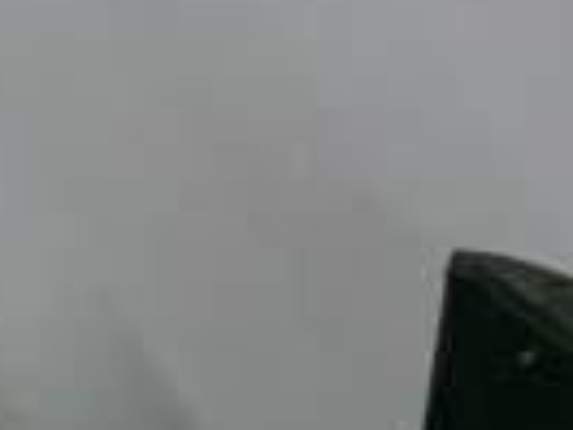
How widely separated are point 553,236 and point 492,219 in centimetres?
1.2

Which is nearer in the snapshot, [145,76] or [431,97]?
[145,76]

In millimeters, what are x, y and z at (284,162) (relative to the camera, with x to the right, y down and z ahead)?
(-1, -9, 163)

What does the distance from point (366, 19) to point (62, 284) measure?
3.15 inches

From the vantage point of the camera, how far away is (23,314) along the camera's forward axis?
13.2 cm

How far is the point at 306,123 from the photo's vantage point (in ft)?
0.55

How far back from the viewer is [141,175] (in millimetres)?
150

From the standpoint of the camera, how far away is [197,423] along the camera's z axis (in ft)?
0.45

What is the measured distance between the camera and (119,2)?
6.40 inches

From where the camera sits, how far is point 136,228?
0.480 feet

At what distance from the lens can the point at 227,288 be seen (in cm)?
14.9

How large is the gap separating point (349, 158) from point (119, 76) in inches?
1.65

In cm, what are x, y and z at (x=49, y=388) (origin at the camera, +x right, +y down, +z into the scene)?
(-3.3, 2.5, 13.0)

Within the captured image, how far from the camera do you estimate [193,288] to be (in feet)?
0.48

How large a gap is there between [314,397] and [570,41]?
0.10m

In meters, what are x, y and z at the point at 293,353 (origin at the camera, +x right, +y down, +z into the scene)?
(0.000, 0.021, 0.149)

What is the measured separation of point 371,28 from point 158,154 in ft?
0.17

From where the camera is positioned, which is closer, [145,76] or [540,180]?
[145,76]

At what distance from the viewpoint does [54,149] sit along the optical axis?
146 millimetres

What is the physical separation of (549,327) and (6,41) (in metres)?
0.10
